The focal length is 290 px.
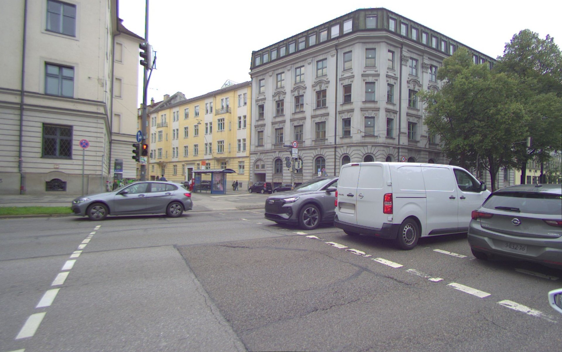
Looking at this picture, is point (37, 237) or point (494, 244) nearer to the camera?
point (494, 244)

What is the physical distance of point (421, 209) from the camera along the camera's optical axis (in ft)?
20.9

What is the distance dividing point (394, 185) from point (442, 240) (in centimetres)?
233

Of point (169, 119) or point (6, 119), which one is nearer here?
point (6, 119)

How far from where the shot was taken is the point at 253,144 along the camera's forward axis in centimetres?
4817

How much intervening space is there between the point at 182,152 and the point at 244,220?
181ft

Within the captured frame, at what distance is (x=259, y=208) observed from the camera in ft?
51.3

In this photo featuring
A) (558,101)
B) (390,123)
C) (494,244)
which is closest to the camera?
(494,244)

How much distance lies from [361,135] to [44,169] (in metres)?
31.0

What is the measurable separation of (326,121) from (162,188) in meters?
29.9

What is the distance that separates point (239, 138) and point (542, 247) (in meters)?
48.3

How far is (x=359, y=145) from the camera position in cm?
3596

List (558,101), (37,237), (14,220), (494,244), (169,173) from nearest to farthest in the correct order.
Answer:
(494,244) < (37,237) < (14,220) < (558,101) < (169,173)

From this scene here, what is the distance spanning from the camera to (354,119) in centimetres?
3616

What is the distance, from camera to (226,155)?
2025 inches

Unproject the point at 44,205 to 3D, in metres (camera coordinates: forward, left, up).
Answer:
(13.11, 10.85, -1.17)

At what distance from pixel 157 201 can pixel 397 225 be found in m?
9.10

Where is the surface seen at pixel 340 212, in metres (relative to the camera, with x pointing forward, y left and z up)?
(6.18, -1.22, -0.71)

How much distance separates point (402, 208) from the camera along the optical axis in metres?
6.07

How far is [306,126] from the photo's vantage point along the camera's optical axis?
40863 millimetres

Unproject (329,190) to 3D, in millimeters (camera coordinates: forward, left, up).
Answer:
(6471, -1039, -269)

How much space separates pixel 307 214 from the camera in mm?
8600

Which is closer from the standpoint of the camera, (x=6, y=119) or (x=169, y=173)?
(x=6, y=119)
